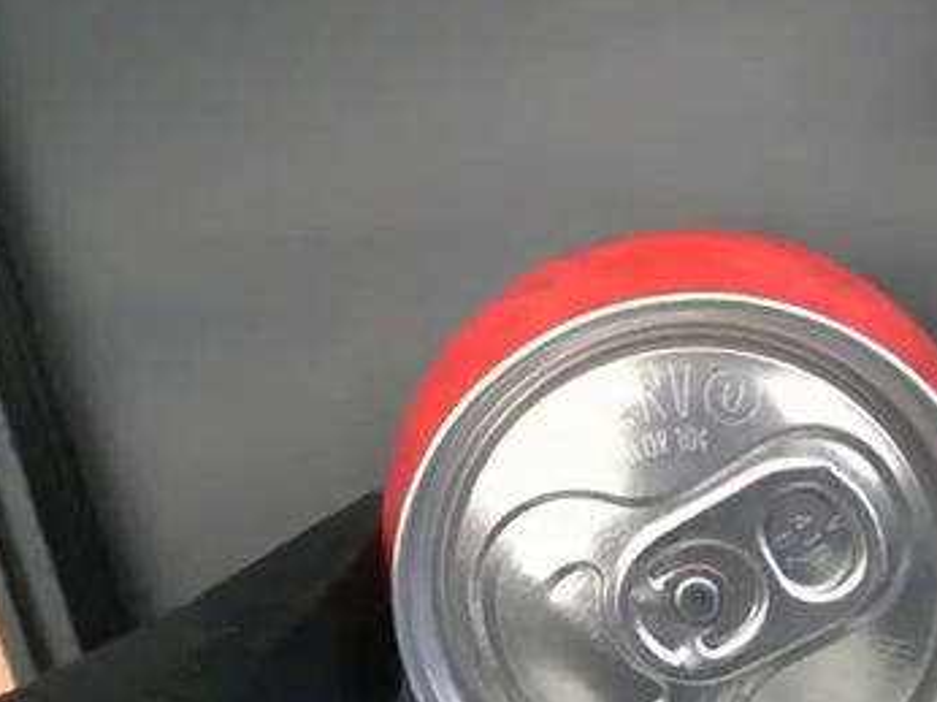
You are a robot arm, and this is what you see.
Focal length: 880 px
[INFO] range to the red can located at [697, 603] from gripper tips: 0.034 metres
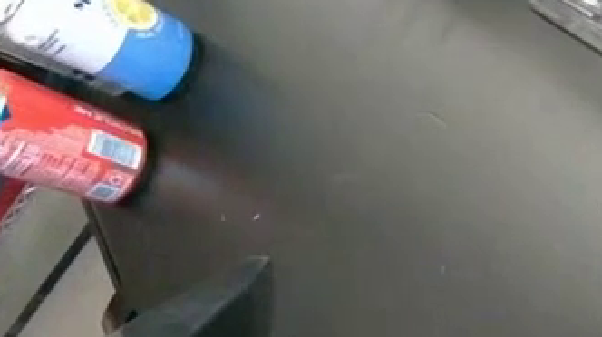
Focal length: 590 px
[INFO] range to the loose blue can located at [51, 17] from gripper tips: 0.362 metres
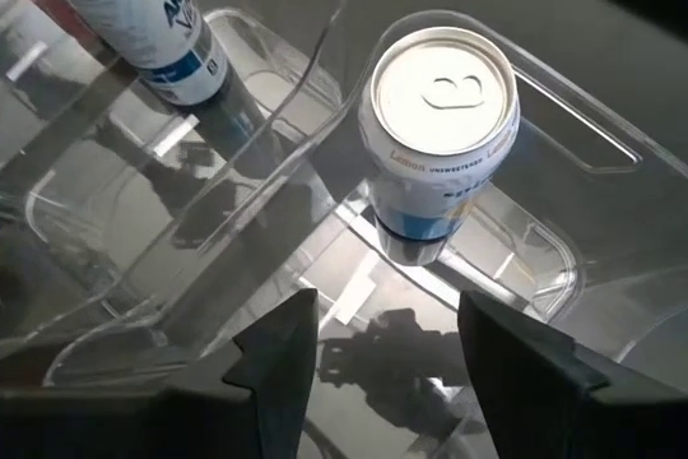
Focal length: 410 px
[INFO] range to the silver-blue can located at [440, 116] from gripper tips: 0.082 metres
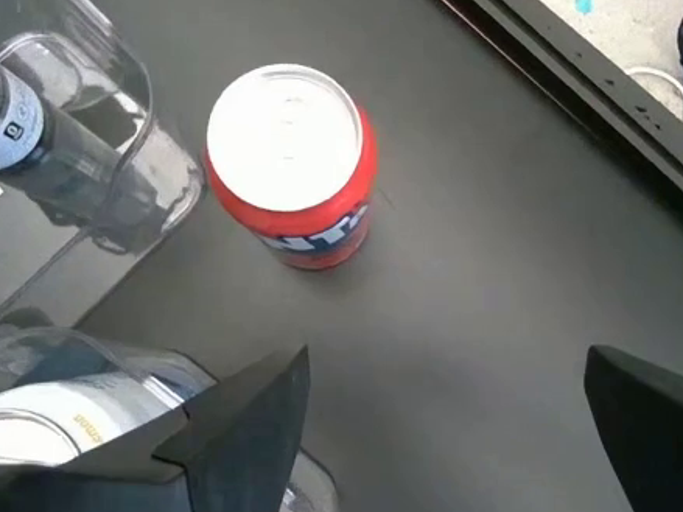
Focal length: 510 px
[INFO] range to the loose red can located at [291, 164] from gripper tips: 0.103 metres
